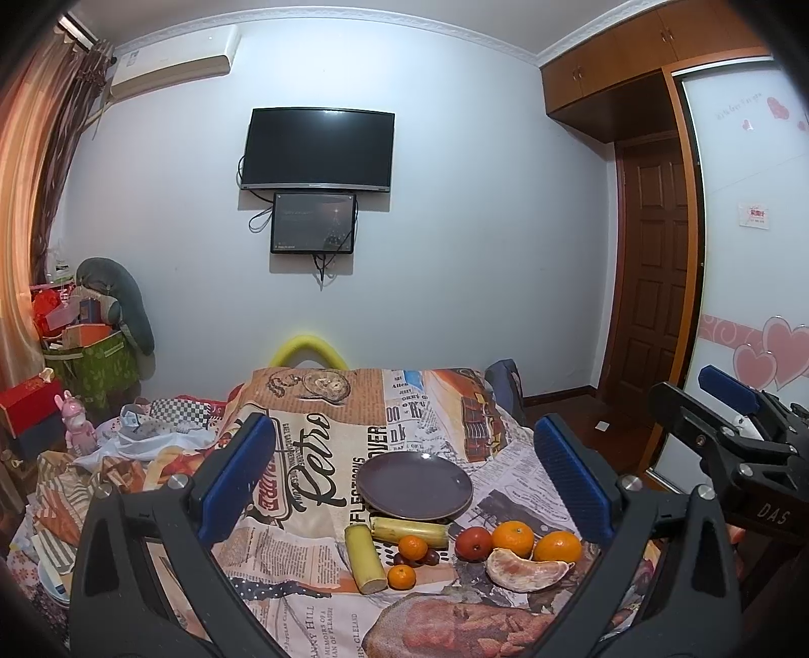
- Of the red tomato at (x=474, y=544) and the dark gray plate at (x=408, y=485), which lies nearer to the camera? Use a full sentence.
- Between the dark gray plate at (x=408, y=485) and the red tomato at (x=474, y=544), the nearer to the camera turns out to be the red tomato.
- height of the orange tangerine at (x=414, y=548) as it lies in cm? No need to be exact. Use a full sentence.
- In this pose, the height of the orange tangerine at (x=414, y=548) is 4cm.
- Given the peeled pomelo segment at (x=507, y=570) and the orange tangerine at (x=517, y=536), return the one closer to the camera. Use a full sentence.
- Between the orange tangerine at (x=517, y=536) and the peeled pomelo segment at (x=507, y=570), the nearer to the camera turns out to be the peeled pomelo segment.
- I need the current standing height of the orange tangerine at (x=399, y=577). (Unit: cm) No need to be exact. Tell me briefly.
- As it sits, the orange tangerine at (x=399, y=577) is 2cm tall.
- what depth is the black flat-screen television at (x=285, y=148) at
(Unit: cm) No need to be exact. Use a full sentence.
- The black flat-screen television at (x=285, y=148) is at a depth of 122cm.
